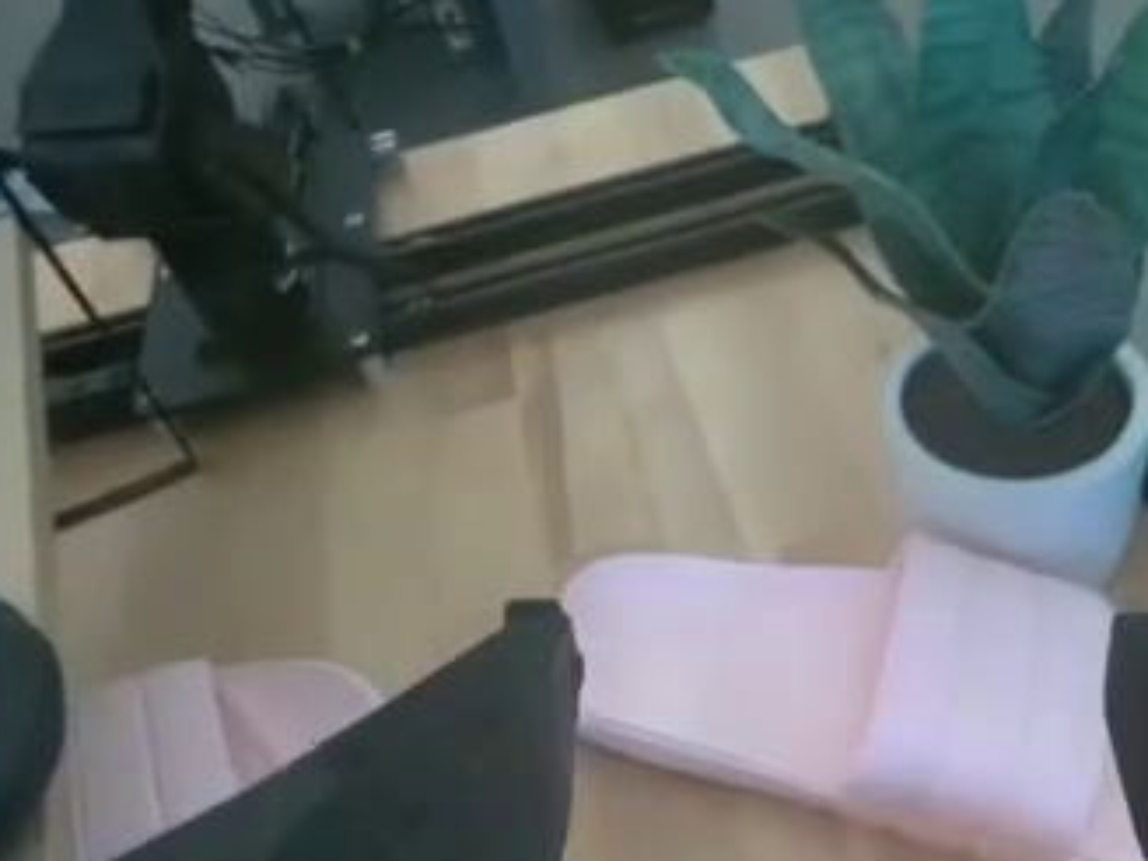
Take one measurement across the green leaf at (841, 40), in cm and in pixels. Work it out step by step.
Actual size ≈ 3.0 cm
Endpoints: (808, 53), (893, 21)
Size in the image = √((893 - 808)² + (53 - 21)²) = 91 px
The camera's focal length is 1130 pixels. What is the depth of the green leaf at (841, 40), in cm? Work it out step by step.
Distance from the camera = focal length × actual size / size in the image = 1130 × 3.0 / 91 = 37.3 cm
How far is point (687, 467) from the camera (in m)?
0.51
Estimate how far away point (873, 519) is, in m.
0.48
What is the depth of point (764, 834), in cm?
39.3
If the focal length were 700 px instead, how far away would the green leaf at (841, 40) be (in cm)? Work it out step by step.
Distance from the camera = focal length × actual size / size in the image = 700 × 3.0 / 91 = 23.1 cm
